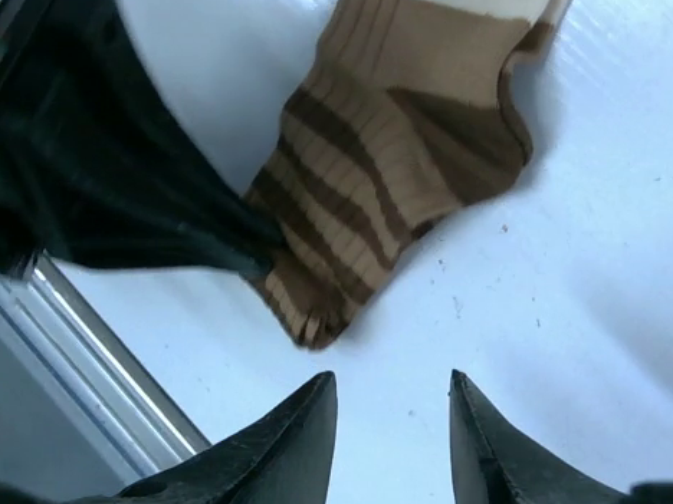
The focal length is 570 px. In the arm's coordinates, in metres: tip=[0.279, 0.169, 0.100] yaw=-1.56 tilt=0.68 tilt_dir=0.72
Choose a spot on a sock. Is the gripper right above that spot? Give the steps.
Sock: at (404, 132)
Going straight down, the gripper lands at: (507, 288)
Offset right in the image ≈ -0.040 m
Offset up in the image ≈ 0.058 m
Image right, in the arm's axes = (cos(yaw), sin(yaw)) = (cos(-1.56), sin(-1.56)) = (0.011, -1.000)
Image up, in the arm's axes = (-sin(yaw), cos(yaw)) = (1.000, 0.011)
Move = offset right * image right + offset up * image up = -0.040 * (0.011, -1.000) + 0.058 * (1.000, 0.011) = (0.058, 0.041) m
Target = tip + move = (0.279, 0.169) + (0.058, 0.041) = (0.337, 0.210) m
Distance to move = sqrt(0.058^2 + 0.041^2) = 0.071 m
Lined up (within 0.02 m)? 0.071 >= 0.02, so no
